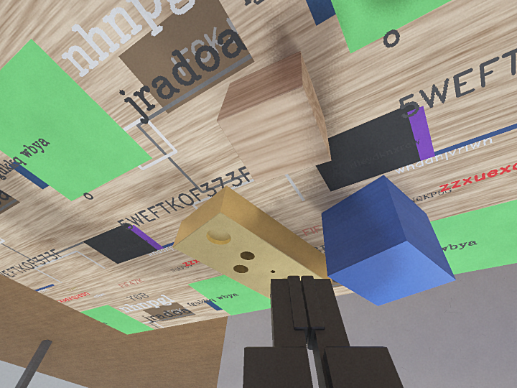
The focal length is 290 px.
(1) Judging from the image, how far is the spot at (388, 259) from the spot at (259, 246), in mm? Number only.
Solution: 94
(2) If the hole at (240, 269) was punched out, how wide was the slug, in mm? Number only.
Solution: 13
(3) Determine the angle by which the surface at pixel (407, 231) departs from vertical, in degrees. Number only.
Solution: 1
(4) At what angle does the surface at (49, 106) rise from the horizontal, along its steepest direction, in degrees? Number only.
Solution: 0
